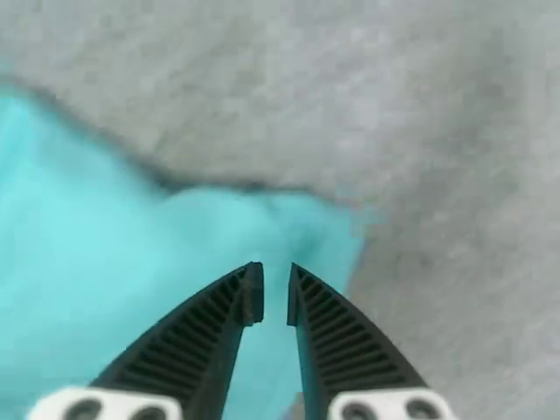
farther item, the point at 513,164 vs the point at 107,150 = the point at 513,164
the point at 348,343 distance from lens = 95mm
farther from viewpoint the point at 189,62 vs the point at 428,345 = the point at 428,345
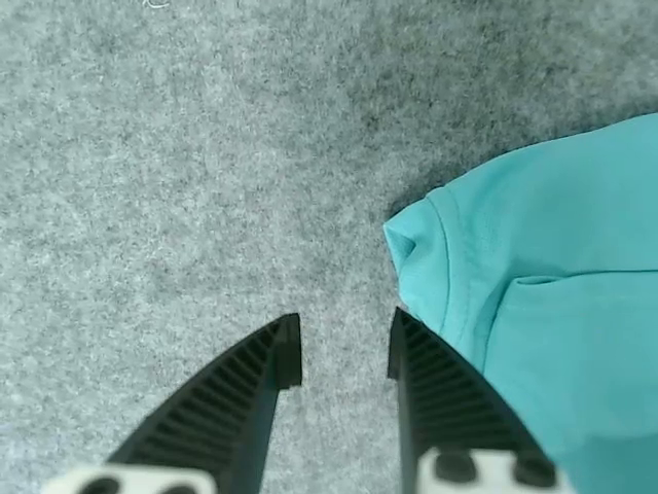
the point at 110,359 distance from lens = 220mm
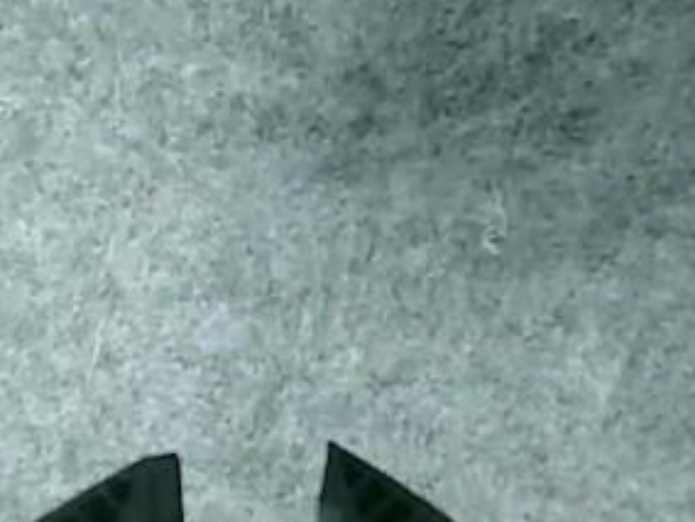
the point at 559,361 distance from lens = 185mm
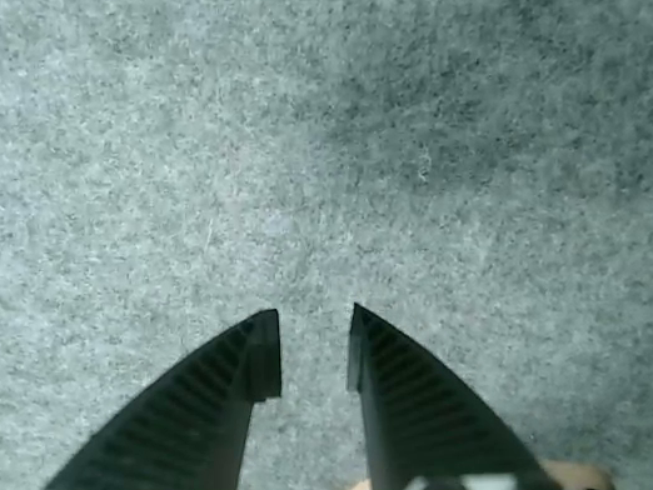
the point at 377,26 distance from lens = 151mm
